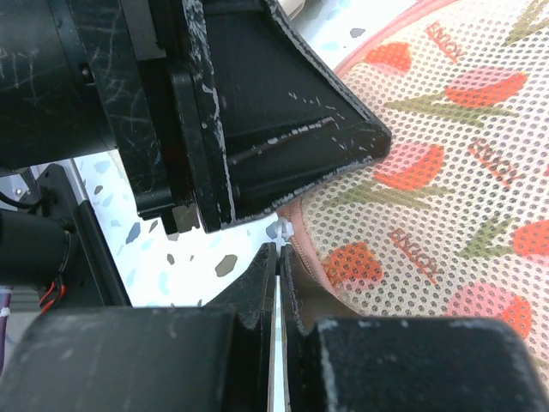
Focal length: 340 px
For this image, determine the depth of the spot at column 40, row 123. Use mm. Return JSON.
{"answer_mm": 86}
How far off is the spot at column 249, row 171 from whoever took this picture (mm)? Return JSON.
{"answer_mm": 121}
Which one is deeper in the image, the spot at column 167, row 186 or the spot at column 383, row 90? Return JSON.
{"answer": "spot at column 383, row 90"}
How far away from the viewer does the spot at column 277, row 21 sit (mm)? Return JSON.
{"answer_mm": 101}
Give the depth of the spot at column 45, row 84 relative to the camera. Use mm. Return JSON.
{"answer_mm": 81}
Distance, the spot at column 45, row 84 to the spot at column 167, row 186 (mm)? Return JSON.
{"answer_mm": 38}
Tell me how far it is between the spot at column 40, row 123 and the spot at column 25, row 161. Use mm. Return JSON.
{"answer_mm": 16}
